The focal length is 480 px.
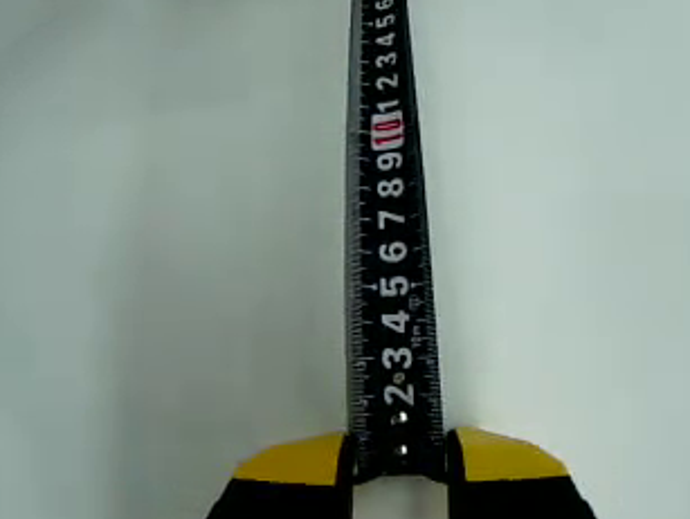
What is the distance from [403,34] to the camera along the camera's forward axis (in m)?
0.157

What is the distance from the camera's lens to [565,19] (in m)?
0.164

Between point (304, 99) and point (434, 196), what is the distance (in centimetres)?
6.1

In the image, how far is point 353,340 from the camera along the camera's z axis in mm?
128

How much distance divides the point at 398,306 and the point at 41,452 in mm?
148

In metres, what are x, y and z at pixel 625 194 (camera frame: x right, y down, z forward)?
(0.096, -0.021, 0.142)

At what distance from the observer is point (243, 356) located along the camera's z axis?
146 mm

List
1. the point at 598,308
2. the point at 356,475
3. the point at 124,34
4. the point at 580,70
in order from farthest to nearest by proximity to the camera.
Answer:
the point at 124,34
the point at 580,70
the point at 598,308
the point at 356,475

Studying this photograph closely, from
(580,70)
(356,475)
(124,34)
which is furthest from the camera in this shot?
(124,34)

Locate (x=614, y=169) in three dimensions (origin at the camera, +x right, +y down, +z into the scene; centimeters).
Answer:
(9.3, -3.0, 14.4)

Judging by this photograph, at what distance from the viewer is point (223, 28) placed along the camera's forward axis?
0.184m

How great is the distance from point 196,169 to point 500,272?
11.1 cm

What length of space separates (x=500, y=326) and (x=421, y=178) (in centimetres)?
5.1

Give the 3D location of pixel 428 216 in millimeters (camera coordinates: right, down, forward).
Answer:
(24, -12, 138)

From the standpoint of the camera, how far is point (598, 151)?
147 mm

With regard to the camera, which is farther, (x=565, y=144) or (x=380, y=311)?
(x=565, y=144)

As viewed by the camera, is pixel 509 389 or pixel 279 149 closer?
pixel 509 389

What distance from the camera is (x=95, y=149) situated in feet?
0.577

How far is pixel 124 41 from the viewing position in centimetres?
19.2

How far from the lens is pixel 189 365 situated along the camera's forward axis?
14.7cm

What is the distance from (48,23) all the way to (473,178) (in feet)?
0.807

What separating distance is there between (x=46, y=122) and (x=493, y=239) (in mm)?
201

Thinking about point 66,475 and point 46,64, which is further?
point 46,64
